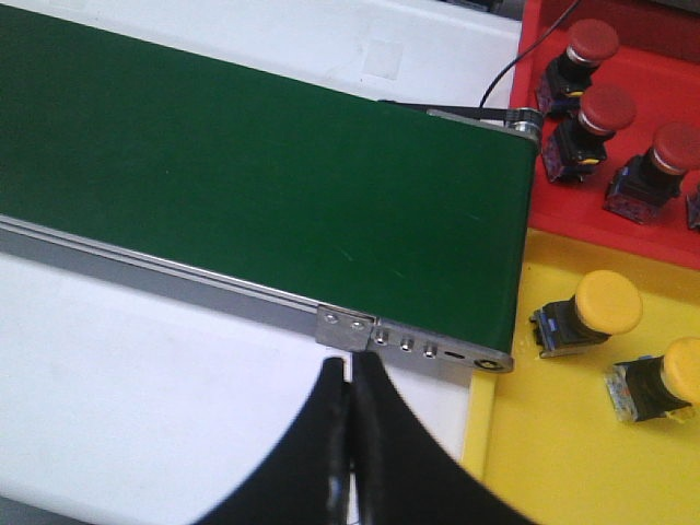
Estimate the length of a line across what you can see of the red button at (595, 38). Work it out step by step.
True span ~ 3.6 cm
Edges: (571, 47), (616, 32)
Span in pixels = sqrt((616 - 571)**2 + (47 - 32)**2) = 47 px
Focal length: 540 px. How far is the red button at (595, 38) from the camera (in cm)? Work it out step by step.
Distance = focal length * true span / span in pixels = 540 * 3.6 / 47 = 41.4 cm
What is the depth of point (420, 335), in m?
0.298
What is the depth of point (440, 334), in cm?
29.8
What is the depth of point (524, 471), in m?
0.337
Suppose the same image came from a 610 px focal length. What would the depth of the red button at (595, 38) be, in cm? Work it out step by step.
Distance = focal length * true span / span in pixels = 610 * 3.6 / 47 = 46.7 cm
